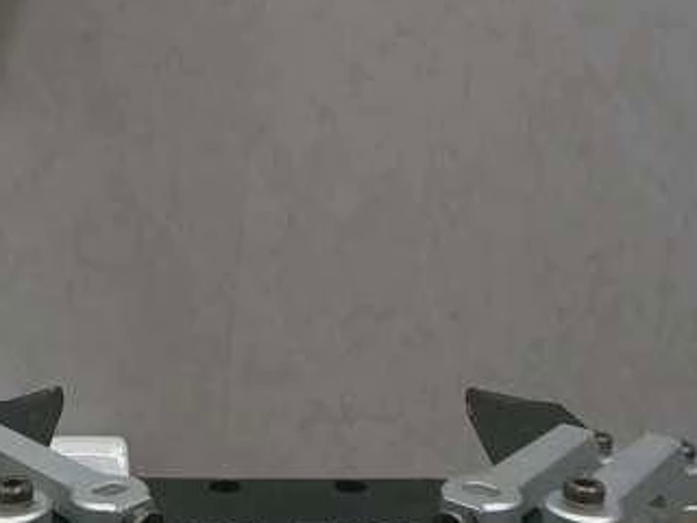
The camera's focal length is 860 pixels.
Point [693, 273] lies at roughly 33 in from the camera.
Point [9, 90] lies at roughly 22 in from the camera.
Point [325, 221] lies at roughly 26 in from the camera.
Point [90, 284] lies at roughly 24 in from the camera.
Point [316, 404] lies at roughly 27 in from the camera.
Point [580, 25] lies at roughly 28 in from the camera.
